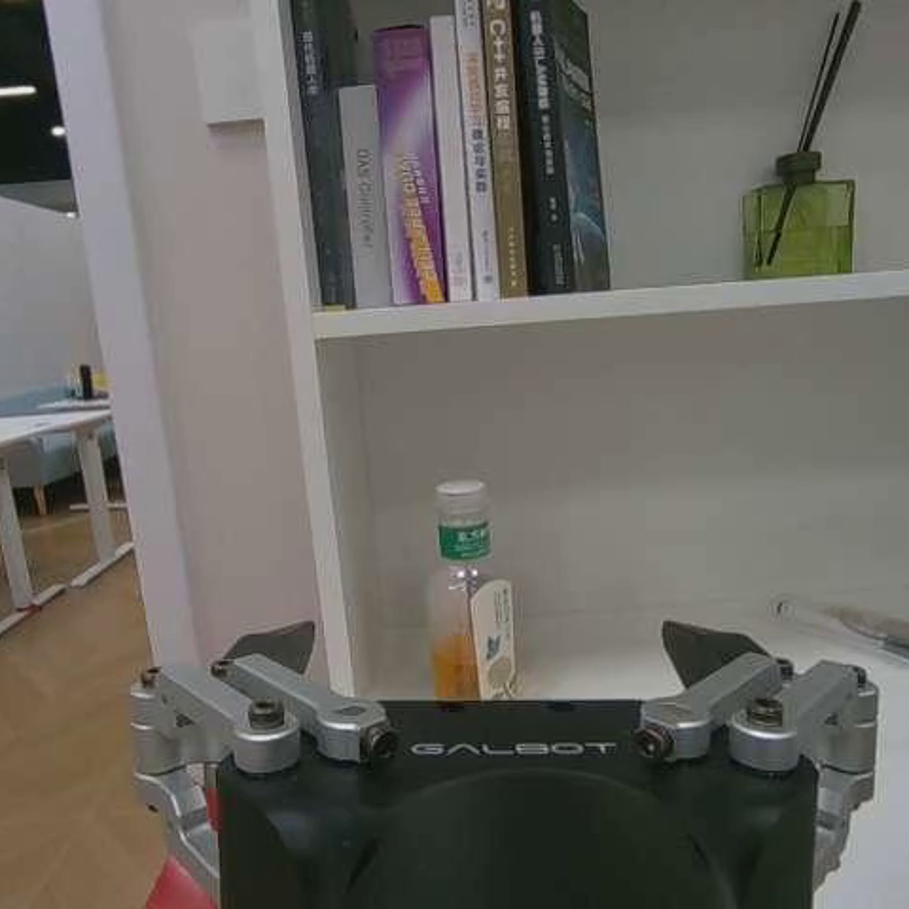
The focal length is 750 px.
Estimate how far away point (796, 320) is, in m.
0.723
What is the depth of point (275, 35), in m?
0.484
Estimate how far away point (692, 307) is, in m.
0.517
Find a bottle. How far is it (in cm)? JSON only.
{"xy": [809, 241], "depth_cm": 70.8}
